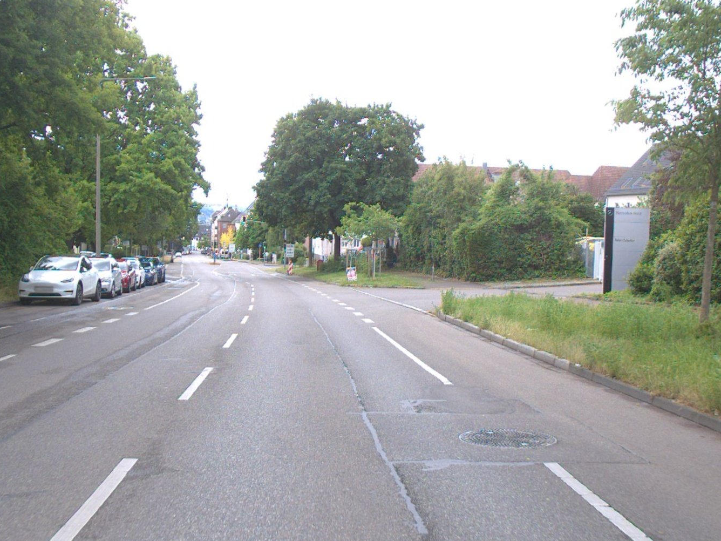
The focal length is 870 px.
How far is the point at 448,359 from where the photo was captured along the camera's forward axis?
14251 millimetres

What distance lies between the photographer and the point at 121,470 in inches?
246

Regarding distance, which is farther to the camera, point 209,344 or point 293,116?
point 293,116

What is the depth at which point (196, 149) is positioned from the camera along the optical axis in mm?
63946

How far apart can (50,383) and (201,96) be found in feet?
176

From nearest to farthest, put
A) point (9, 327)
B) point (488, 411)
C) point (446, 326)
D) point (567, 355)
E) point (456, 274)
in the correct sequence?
point (488, 411), point (567, 355), point (9, 327), point (446, 326), point (456, 274)

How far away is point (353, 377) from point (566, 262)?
123ft

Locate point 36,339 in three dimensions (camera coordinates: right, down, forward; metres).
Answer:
(-6.32, 1.28, 16.79)

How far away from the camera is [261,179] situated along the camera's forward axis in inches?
2741

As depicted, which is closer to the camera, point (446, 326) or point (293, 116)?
point (446, 326)

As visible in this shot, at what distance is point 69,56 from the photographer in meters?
23.2

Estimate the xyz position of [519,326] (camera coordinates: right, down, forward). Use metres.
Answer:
(3.23, 1.09, 17.89)

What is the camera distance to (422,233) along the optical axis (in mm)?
61412

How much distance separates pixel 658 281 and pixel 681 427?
19.4 meters

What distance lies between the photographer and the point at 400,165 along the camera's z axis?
7457 centimetres

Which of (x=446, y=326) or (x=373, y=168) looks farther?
(x=373, y=168)

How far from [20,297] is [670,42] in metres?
24.2

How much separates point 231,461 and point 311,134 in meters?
64.8

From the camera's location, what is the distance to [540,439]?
305 inches

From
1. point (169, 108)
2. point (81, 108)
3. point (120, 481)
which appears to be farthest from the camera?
point (169, 108)

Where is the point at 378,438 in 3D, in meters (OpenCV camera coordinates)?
(0.16, 1.42, 7.76)

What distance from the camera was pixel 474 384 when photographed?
1124cm

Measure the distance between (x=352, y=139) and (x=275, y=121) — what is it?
8113 millimetres
